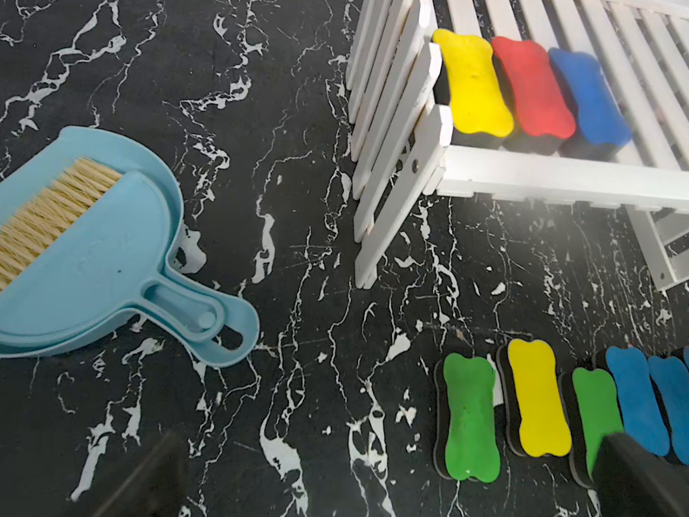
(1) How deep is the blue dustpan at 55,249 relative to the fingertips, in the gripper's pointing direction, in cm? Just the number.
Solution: 16.6
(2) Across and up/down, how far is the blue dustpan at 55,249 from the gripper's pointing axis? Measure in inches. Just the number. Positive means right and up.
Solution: [-8.1, -2.0]
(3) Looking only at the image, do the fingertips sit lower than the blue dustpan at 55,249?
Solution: yes
